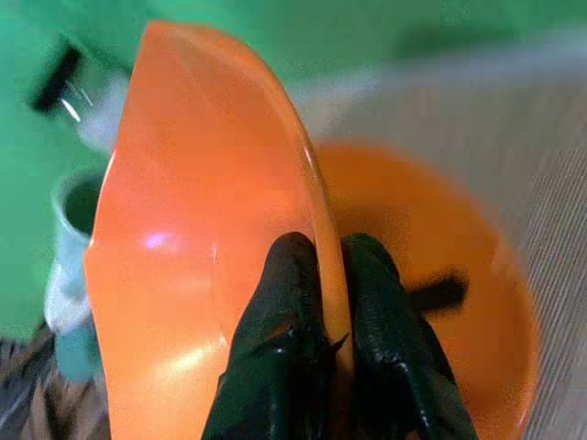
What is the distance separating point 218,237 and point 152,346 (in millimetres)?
77

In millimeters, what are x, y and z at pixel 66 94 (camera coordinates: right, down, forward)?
(-267, -141, 433)

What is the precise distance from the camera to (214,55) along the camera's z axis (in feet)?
0.34

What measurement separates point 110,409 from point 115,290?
0.06 metres

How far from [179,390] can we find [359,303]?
0.532 ft

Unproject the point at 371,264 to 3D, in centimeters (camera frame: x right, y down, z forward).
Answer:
(1.6, 1.0, 7.4)

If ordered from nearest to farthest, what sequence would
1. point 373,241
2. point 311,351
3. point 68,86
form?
point 311,351, point 373,241, point 68,86

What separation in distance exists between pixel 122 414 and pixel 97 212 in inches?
4.26

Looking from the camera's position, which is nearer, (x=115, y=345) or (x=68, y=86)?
(x=115, y=345)

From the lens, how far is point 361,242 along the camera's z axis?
0.08 meters

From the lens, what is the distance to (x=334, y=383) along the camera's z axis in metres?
0.06

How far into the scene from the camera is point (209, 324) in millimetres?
197

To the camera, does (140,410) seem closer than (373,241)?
No

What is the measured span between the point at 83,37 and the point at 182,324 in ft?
1.35

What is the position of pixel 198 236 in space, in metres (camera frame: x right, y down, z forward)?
(-0.049, 0.011, 0.190)

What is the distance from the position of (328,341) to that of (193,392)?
6.02 inches

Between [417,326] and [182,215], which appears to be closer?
[417,326]

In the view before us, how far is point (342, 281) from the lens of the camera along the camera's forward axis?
0.222 ft

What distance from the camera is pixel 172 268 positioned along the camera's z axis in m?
0.20

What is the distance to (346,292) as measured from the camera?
67mm

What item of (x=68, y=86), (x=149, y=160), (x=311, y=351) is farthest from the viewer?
(x=68, y=86)

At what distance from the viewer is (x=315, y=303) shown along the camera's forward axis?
0.07 m

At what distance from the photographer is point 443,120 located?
0.25 meters
